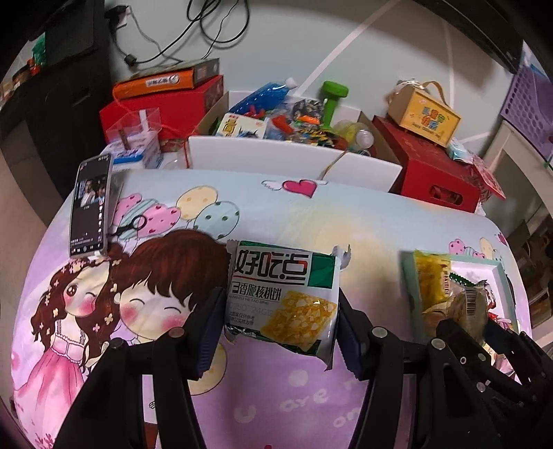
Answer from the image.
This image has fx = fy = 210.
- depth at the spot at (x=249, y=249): 119 mm
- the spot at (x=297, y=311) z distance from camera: 96 mm
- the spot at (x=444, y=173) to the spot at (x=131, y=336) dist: 656 mm
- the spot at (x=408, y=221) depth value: 317 mm
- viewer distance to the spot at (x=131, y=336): 165 mm
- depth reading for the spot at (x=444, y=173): 379 mm
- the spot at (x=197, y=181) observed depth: 307 mm
